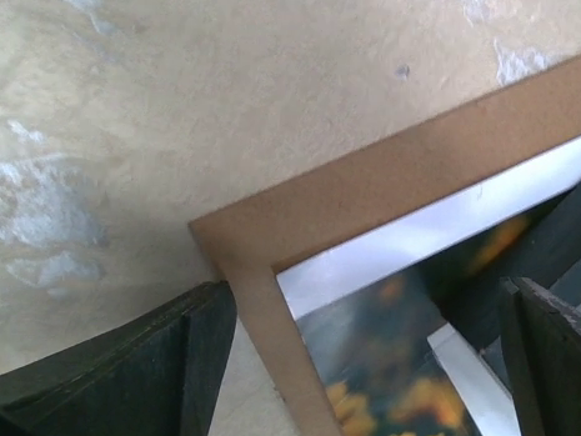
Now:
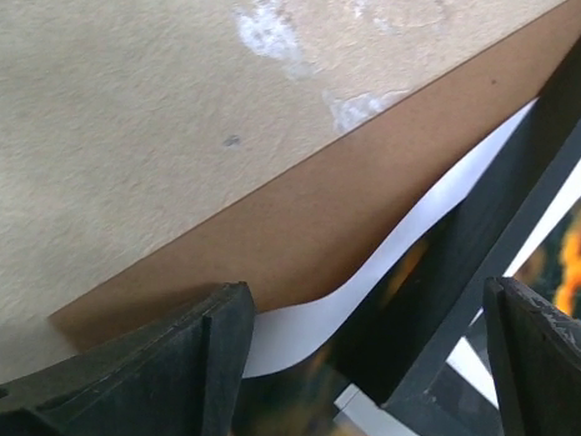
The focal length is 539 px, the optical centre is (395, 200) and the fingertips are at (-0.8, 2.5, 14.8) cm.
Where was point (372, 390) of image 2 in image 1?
[468, 334]
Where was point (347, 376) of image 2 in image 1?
[443, 315]
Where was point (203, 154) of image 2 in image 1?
[375, 78]
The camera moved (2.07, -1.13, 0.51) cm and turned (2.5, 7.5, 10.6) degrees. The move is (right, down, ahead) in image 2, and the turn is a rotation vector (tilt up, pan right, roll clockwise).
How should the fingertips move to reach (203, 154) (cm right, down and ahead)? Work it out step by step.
Same point in image 1: (375, 78)
Lens distortion: small
Without the rotation = (375, 78) rotated by (-2.5, -7.5, -10.6) degrees = (284, 113)
Shift in x = 284 - 203 = 81 px
Pixels from centre = 284 - 395 = -111 px
Depth = (focal length * move right - pixels from centre * move ahead) / shift = (539 * 2.07 - (-111) * 0.51) / 81 = (1115.73 - (-56.61)) / 81 = 1172.34 / 81 = 14.5 cm
Right of the camera = (x - centre x) * depth / focal length = (203 - 395) * 14.5 / 539 = -5.2 cm
Down from the camera = (y - centre y) * depth / focal length = (154 - 200) * 14.5 / 539 = -1.2 cm
From the fingertips = (right, down, depth) - fingertips = (-5.2, -1.2, 14.5) - (-0.8, 2.5, 14.8) = (-4.4, -3.7, -0.3) cm
Would closing now pinch that exact spot? no
